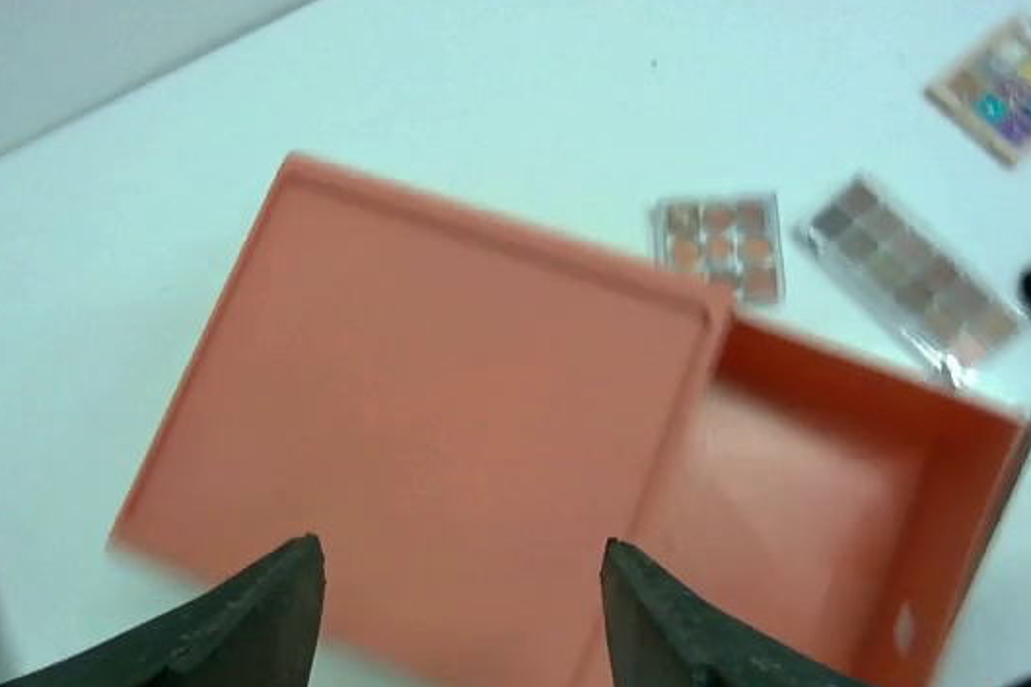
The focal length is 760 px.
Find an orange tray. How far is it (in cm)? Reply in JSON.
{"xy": [460, 392], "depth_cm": 31.1}
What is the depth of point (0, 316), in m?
0.51
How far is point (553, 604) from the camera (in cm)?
29.0
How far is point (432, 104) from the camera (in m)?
0.51
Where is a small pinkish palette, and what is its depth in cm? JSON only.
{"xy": [866, 244], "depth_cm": 44.8}
